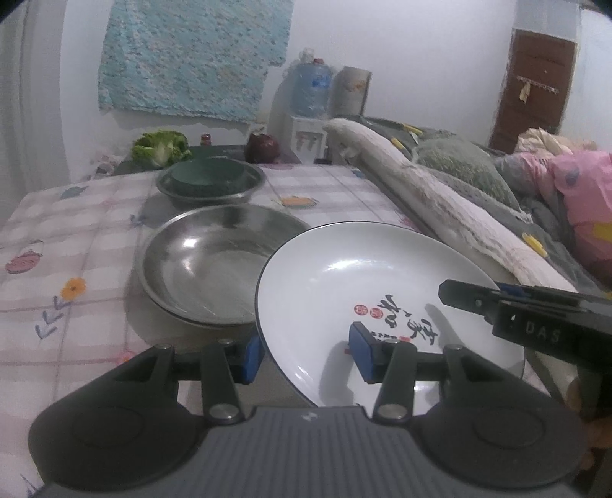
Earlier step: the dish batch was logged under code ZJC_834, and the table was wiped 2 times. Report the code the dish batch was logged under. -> ZJC_834
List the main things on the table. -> White plate, steel bowls, green bowl, leafy vegetable, dark red onion-like item
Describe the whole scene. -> A table with a checked, patterned cloth holds metal bowls, a white dish and some vegetables, with black gripper parts in the foreground. Behind it are white walls with a blue cloth hanging up, a large water bottle and a brown door. A bed or couch with bedding is on the right.
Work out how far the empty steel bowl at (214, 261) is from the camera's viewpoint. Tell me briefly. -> In camera coordinates, the empty steel bowl at (214, 261) has a depth of 31.0 cm.
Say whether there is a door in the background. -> Yes, a brown door
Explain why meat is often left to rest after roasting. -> Resting helps the meat keep more of its juices when it is sliced.
